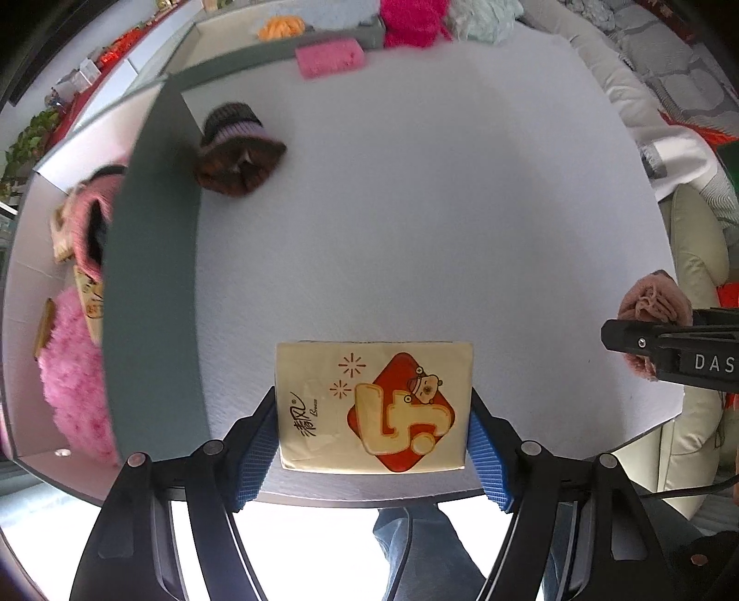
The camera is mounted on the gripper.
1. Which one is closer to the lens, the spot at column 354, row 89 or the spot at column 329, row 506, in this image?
the spot at column 329, row 506
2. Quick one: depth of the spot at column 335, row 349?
9 cm
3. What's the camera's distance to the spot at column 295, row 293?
19 cm
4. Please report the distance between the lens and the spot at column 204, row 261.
19 cm
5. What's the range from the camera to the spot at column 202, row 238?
19 cm
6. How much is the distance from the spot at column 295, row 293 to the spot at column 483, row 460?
15 cm
